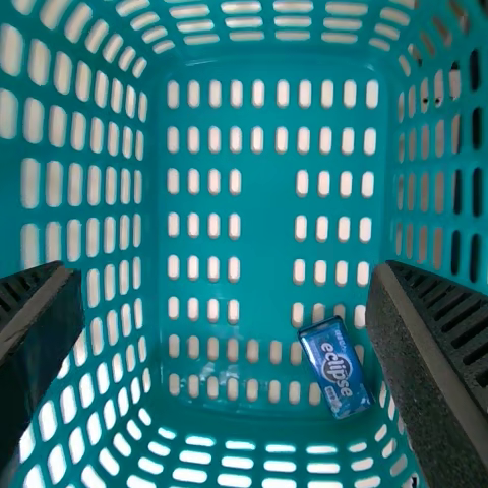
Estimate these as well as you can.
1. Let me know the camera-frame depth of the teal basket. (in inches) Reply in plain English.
Measured from the camera, the teal basket is 13.2 inches away.
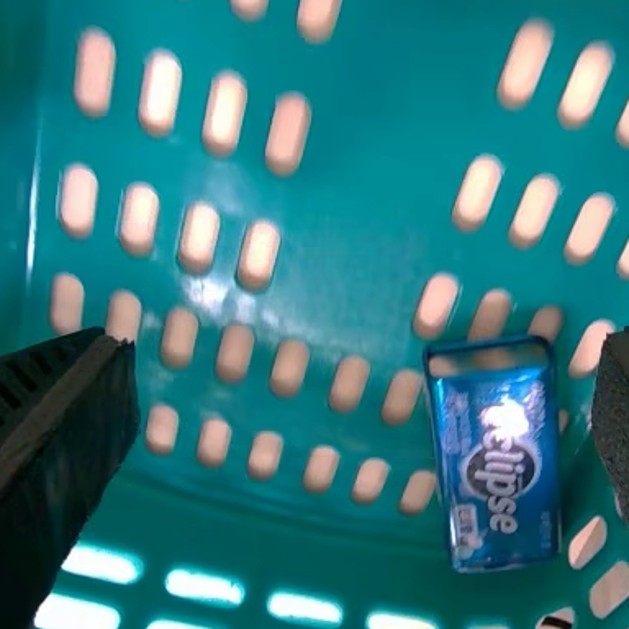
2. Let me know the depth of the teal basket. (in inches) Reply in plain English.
Measured from the camera, the teal basket is 7.1 inches away.
